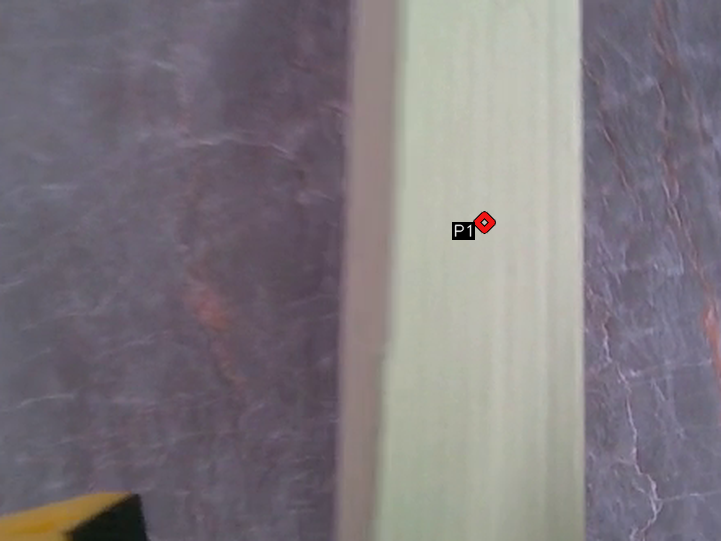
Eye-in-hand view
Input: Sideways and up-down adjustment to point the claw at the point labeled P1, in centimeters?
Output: right 0.7 and up 3.5
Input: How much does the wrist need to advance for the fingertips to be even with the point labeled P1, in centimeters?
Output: 3.2
